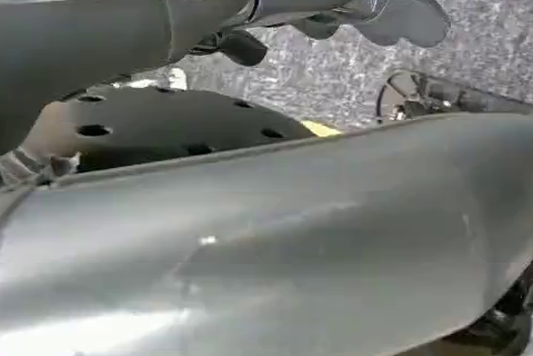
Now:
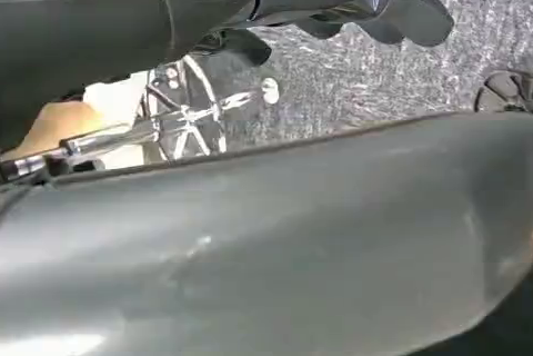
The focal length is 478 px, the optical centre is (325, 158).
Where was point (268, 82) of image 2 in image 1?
[175, 72]
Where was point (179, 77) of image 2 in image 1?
hidden
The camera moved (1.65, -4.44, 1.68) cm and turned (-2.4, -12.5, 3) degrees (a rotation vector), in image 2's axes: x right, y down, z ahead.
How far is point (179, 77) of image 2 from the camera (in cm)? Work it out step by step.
In image 1: hidden, so can't triangulate
Depth by eye ≈ 97.0 cm
